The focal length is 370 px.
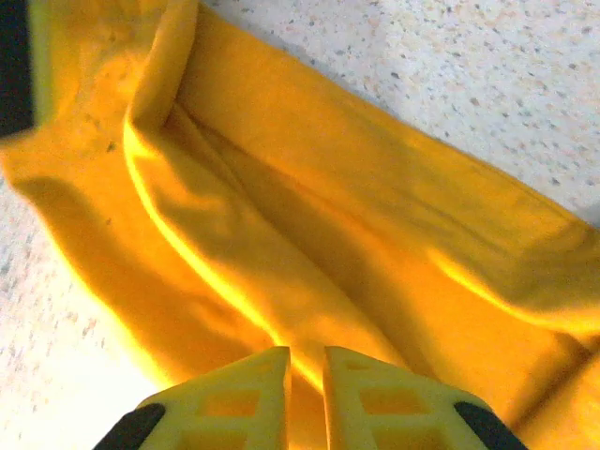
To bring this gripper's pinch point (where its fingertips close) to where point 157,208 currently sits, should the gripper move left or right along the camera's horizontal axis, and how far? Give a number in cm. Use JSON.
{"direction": "left", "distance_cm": 5.5}

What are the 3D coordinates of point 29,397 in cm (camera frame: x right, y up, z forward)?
(-13.9, -8.6, 18.5)

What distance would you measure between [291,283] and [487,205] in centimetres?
9.7

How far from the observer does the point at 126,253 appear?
17.7 centimetres

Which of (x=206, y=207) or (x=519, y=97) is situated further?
(x=519, y=97)

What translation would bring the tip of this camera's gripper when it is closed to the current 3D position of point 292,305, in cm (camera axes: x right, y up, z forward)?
(-0.5, 0.5, 5.2)

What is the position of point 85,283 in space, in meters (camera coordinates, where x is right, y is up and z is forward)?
(-0.097, -0.025, 0.164)

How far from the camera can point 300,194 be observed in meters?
0.172

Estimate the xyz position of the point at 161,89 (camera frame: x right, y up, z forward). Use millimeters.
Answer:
(-58, 58, 151)

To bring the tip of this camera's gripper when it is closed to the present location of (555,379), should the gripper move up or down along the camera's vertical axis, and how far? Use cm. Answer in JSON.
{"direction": "down", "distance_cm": 3.3}

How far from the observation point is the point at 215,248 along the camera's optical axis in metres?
0.141

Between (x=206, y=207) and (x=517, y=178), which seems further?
(x=517, y=178)

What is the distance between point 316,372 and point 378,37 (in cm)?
15.7

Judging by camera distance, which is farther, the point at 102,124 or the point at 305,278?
the point at 102,124

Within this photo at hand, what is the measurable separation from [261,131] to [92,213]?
0.093 m

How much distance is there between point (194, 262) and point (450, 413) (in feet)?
0.350

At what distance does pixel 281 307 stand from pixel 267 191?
0.058 m

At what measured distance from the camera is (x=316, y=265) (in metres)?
0.173

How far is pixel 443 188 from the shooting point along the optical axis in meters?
0.168

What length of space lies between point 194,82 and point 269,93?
3.7 cm

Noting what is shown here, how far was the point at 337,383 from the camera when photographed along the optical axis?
70 mm

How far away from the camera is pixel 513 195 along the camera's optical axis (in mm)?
169

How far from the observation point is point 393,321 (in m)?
0.169

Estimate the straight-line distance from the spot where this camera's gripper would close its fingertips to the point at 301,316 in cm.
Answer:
5.2

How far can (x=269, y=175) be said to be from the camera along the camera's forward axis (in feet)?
0.570
